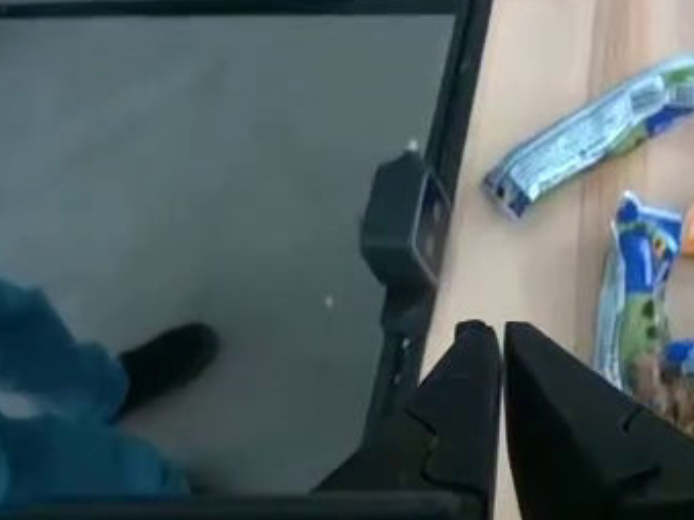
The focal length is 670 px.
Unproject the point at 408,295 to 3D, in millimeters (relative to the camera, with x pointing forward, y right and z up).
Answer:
(320, 30, -17)

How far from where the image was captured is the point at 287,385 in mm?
1232

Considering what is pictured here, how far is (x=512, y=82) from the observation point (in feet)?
1.204

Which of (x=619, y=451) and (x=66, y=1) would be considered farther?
(x=66, y=1)

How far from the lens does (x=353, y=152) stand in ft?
4.676

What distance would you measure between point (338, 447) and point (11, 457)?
483 millimetres

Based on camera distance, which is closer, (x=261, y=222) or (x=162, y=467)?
(x=162, y=467)

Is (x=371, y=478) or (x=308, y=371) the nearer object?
(x=371, y=478)

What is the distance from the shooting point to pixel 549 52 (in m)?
0.369

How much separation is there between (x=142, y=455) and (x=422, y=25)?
3.532ft

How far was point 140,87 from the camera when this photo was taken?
1.714m

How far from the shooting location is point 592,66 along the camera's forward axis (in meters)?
0.356

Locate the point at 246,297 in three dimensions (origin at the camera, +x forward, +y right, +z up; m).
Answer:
(1.345, -0.188, -0.073)

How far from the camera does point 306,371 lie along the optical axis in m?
1.232

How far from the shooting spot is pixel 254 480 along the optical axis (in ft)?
3.847

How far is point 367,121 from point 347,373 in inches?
22.01

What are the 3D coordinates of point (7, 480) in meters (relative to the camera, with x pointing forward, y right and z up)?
(0.860, -0.395, -0.259)

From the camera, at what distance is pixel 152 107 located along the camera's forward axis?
167.0 cm

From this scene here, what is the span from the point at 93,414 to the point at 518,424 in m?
1.235

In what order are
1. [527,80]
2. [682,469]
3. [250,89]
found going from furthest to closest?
[250,89] → [527,80] → [682,469]

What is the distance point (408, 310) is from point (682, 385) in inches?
5.05

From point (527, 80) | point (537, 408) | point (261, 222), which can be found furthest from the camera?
point (261, 222)

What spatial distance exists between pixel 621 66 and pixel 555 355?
1.030 feet
